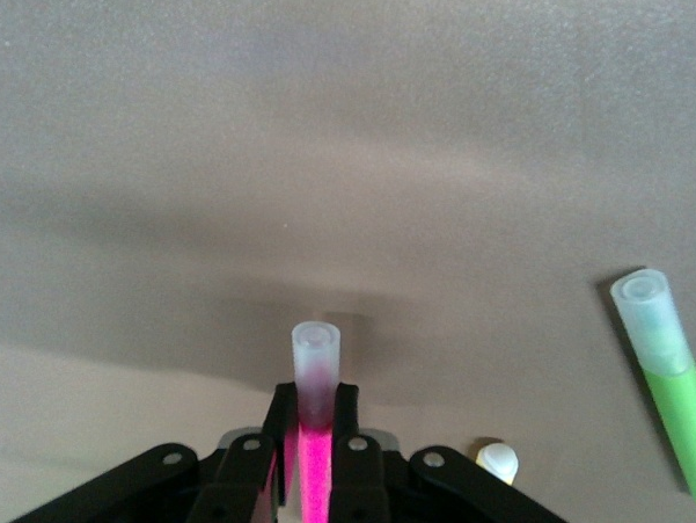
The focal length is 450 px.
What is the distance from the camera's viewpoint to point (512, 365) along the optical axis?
0.538 feet

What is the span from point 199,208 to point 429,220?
71 mm

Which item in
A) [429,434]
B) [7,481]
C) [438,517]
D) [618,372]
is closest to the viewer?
[438,517]

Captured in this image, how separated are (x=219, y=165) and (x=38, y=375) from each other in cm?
12.6

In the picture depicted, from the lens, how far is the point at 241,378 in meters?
0.175

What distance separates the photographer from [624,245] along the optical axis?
0.449 ft

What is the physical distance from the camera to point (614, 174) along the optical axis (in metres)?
0.126

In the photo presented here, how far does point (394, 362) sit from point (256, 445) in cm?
6.5

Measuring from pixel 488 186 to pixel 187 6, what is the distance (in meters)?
0.093

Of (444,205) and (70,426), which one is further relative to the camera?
(70,426)

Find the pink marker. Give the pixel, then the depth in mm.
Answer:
(315, 452), 162 mm

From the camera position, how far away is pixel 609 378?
165 mm

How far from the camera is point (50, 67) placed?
0.119m

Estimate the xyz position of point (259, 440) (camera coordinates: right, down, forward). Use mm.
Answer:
(-24, 48, 120)

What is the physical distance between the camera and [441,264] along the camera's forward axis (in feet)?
0.473

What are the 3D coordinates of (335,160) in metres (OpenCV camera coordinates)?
(-0.004, -0.029, 0.128)

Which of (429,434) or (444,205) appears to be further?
(429,434)

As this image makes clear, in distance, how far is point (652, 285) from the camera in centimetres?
13.8
